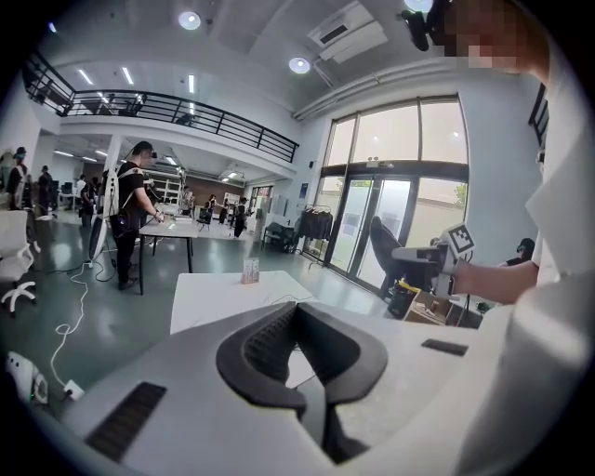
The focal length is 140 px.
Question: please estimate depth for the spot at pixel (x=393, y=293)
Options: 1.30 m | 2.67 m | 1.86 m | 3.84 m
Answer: 1.86 m

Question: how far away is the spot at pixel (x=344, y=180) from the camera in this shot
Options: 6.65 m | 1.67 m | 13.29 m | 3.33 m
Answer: 3.33 m

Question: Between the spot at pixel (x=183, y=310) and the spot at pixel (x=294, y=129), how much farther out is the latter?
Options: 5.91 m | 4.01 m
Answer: 4.01 m

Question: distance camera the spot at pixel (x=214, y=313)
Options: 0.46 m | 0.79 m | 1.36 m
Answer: 0.46 m

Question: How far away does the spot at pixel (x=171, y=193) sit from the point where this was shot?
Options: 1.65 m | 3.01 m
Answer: 3.01 m

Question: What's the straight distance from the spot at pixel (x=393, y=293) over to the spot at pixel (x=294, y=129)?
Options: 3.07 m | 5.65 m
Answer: 5.65 m

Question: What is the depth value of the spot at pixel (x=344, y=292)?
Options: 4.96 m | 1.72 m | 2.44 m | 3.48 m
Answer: 2.44 m

